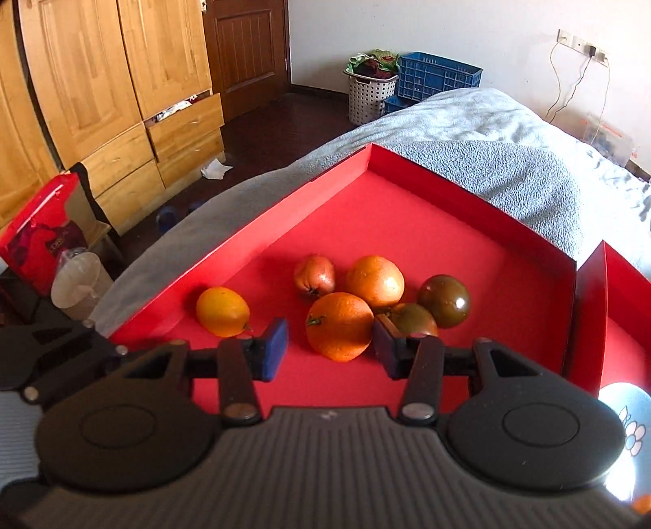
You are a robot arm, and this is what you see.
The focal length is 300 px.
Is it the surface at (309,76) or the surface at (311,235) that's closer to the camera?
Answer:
The surface at (311,235)
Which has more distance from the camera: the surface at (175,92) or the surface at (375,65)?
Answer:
The surface at (375,65)
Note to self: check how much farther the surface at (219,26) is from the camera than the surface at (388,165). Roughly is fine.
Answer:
1.2 m
